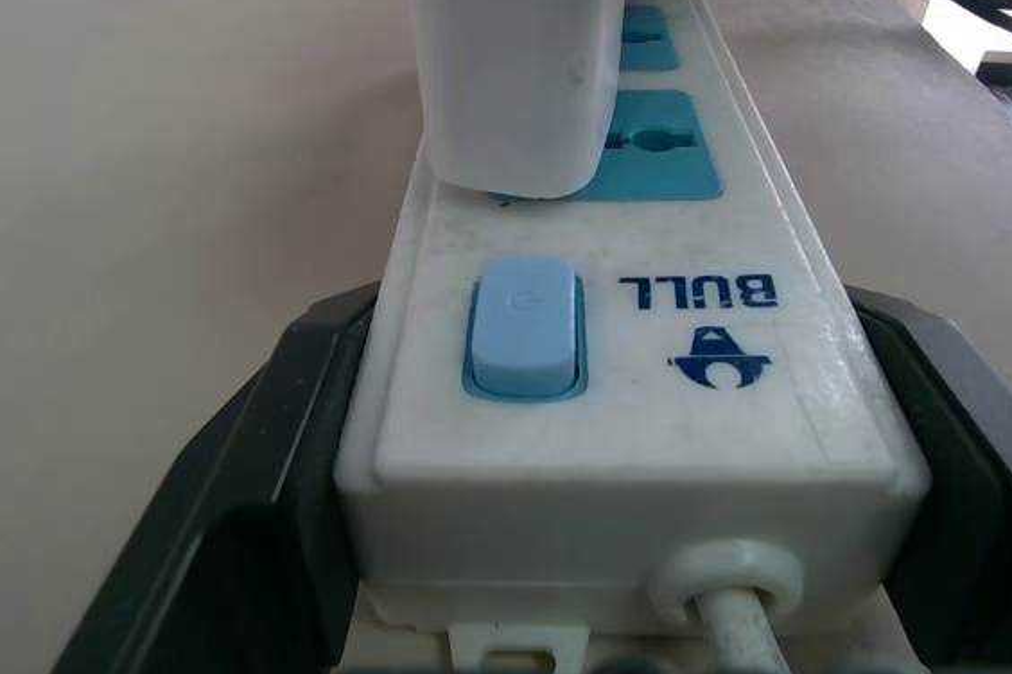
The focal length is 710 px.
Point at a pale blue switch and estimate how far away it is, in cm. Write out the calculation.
Location: (524, 332)
Edge pixels: (472, 328), (576, 328)
Apparent size = 576 - 472 = 104 px
Physical size: about 1.1 cm
Depth = focal length * physical size / apparent size = 710 * 1.1 / 104 = 7.5 cm
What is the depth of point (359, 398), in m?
0.072
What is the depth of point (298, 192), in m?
0.156
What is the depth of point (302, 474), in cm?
6.2
